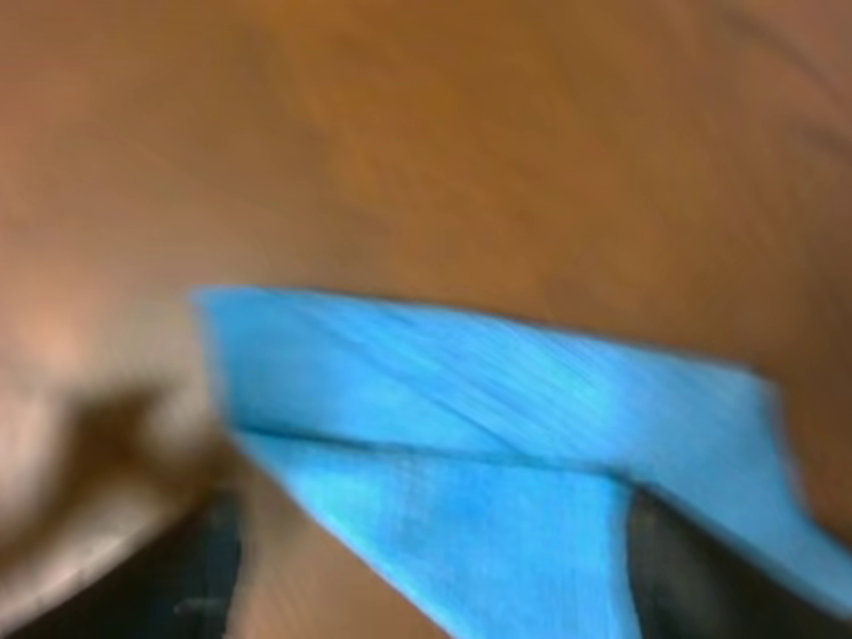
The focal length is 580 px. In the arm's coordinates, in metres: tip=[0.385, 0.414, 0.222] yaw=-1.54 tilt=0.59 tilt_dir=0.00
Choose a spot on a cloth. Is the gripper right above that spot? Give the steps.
Cloth: at (458, 433)
Spot straight below the gripper: (418, 445)
Gap right in the picture: about 0.022 m
Gap up in the picture: about 0.006 m
Picture right, in the arm's axes = (cos(yaw), sin(yaw)) = (cos(-1.54), sin(-1.54)) = (0.031, -1.000)
Picture up, in the arm's axes = (-sin(yaw), cos(yaw)) = (1.000, 0.031)
Move = gap right * picture right + gap up * picture up = 0.022 * (0.031, -1.000) + 0.006 * (1.000, 0.031) = (0.007, -0.022) m
New position = tip + move = (0.385, 0.414) + (0.007, -0.022) = (0.392, 0.392) m
Distance to move = sqrt(0.007^2 + (-0.022)^2) = 0.023 m
Lined up (within 0.02 m)? 0.023 >= 0.02, so no
